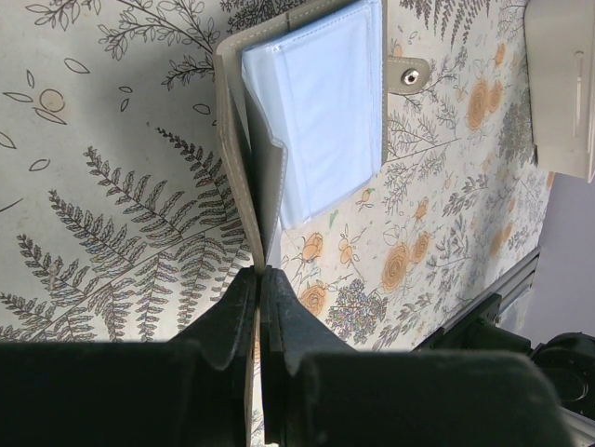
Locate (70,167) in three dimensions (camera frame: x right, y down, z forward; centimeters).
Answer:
(-7.9, -2.0, 13.3)

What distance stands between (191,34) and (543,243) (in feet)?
2.46

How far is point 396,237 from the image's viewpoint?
1.065 feet

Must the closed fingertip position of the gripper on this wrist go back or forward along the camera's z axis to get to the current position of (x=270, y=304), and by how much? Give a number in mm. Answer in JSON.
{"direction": "back", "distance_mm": 46}

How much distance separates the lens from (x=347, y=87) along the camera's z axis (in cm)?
18.2

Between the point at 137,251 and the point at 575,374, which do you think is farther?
the point at 575,374

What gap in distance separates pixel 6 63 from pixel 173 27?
0.197 feet

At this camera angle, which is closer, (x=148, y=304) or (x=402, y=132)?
(x=148, y=304)

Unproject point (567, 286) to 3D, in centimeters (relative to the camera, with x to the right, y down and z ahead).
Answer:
(46.2, 10.8, 71.8)

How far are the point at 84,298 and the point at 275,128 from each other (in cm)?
10.3

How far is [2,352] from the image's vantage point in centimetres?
3.1

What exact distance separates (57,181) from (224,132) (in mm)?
60

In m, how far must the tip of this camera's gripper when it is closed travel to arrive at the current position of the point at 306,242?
0.10

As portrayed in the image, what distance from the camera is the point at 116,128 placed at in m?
0.14

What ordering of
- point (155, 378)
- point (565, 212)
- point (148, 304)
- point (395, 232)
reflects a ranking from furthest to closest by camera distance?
point (565, 212), point (395, 232), point (148, 304), point (155, 378)

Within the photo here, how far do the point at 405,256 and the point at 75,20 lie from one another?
0.957 ft

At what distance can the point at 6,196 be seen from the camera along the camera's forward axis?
121 millimetres

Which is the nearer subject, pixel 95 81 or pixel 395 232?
pixel 95 81

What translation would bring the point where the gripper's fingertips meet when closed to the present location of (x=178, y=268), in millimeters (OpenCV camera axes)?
(-40, 0, 29)

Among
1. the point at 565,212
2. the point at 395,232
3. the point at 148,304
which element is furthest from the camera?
the point at 565,212

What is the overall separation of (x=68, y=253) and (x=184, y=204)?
0.05 m

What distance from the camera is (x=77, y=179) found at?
136 millimetres

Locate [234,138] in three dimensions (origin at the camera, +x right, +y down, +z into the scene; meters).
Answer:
(-0.023, -0.030, 0.142)

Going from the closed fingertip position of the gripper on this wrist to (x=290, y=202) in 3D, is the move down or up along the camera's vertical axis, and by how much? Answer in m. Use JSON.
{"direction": "up", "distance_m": 0.030}

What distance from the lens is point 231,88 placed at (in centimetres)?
14.9

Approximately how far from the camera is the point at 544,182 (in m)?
0.64

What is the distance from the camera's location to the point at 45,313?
0.453 ft
